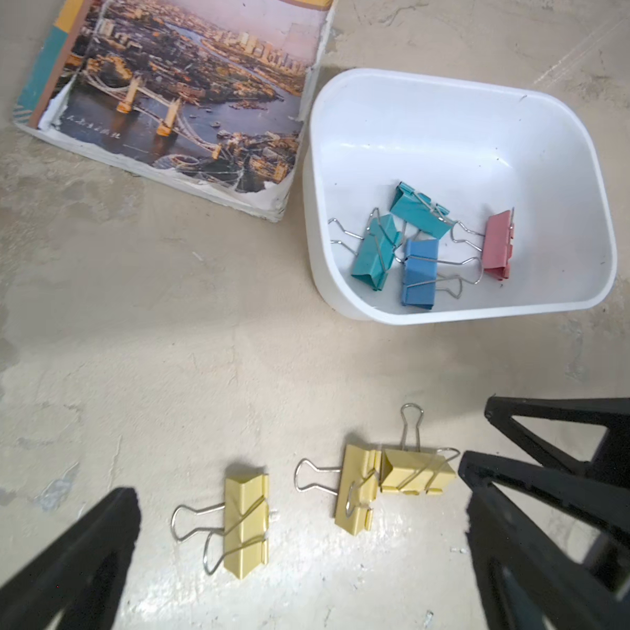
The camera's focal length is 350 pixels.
1. If this shot were printed on clear film and looked at from the back, would the blue clip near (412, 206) appear on the left or right of the book?
left
2. Hooking the book and towing it rightward across the picture would take it which way, away from the centre or toward the centre?
toward the centre
3. Scrolling through this picture from its lower end, which of the blue clip or the book do you come across first?
the blue clip
4. Would the blue clip survive a crop that discards everything to the left of the gripper?
yes
5. Starting a slow upward pan at the bottom of the picture, which would a viewer see before the other: the book or the blue clip?
the blue clip
